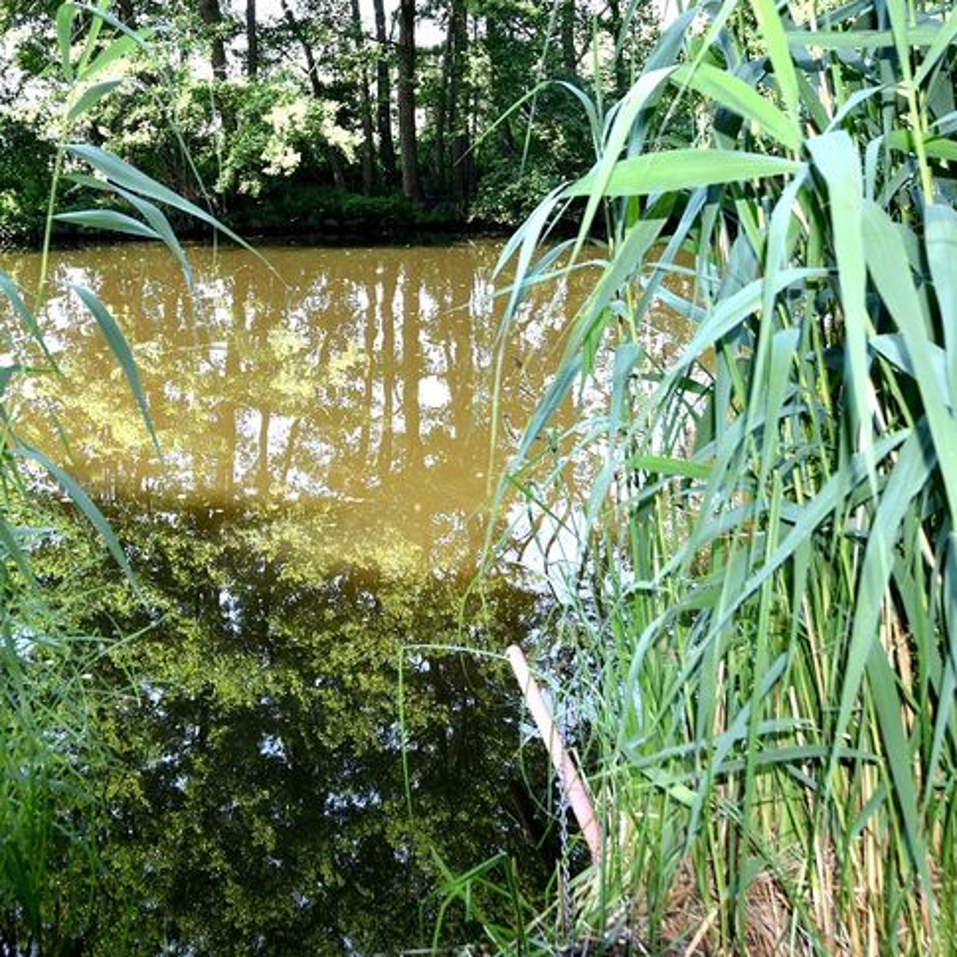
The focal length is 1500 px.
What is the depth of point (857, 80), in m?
2.866
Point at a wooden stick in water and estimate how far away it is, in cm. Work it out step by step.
Pixel: (558, 756)
Opposite edges: (513, 645), (602, 863)
Size in the image = sqrt((602 - 513)^2 + (863 - 645)^2) = 235 px
True size: about 60.0 cm
Depth = focal length * true size / size in the image = 1500 * 60.0 / 235 = 383.0 cm
